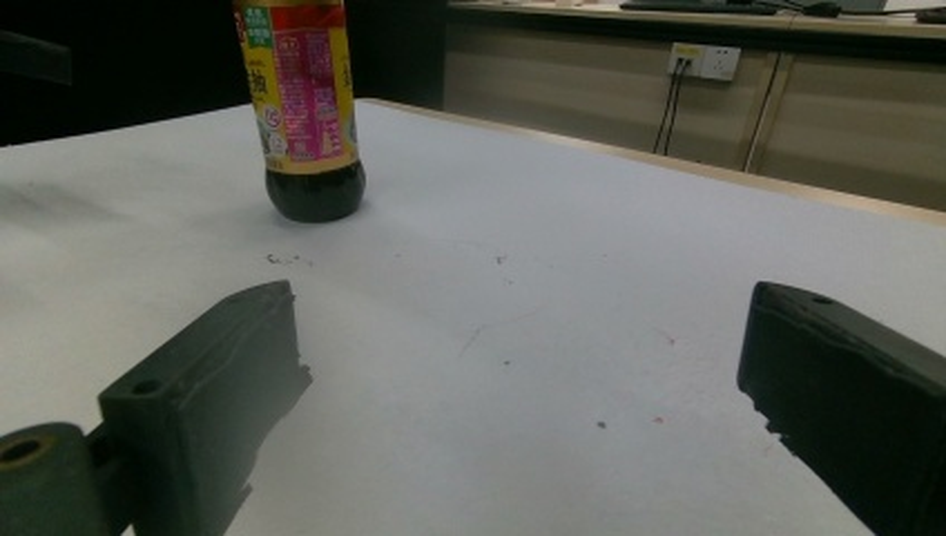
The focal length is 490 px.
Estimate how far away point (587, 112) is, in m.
1.562
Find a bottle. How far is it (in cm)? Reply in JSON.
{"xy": [302, 106], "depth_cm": 28.4}
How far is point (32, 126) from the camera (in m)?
0.851
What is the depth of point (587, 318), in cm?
23.7
